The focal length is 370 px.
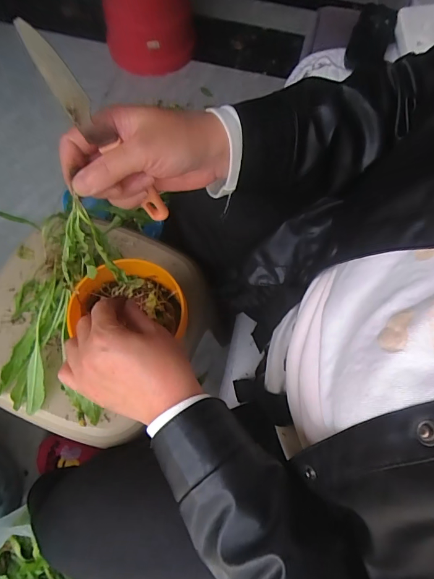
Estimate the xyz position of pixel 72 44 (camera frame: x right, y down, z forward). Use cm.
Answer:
(-42.4, -71.4, 109.1)

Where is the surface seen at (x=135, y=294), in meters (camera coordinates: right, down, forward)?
(-0.094, 0.005, 0.431)

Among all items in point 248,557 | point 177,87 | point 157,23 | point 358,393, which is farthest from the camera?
point 177,87

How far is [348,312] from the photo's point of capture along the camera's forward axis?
0.252 metres

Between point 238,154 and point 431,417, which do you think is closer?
point 431,417

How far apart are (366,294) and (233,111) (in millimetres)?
169

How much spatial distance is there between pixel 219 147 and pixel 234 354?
375mm

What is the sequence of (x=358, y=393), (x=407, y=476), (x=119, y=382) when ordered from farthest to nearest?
(x=119, y=382), (x=358, y=393), (x=407, y=476)

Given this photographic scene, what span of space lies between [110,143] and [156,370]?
0.569ft

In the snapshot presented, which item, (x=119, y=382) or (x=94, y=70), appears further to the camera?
(x=94, y=70)

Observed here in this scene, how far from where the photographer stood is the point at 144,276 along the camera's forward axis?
1.449 feet

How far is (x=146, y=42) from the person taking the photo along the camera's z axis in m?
1.112

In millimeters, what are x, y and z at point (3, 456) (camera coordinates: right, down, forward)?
(-476, 373, 833)

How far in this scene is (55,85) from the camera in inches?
9.34

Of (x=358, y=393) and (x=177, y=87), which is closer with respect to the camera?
(x=358, y=393)

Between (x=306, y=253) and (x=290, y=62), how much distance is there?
112.0 centimetres

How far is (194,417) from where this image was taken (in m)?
0.273

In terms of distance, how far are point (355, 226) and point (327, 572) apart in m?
0.224

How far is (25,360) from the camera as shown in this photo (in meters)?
0.451

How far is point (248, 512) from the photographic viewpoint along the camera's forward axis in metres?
0.245

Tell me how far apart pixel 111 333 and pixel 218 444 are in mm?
116

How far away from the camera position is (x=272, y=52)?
130.0 centimetres

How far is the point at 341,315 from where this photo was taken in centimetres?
25.9
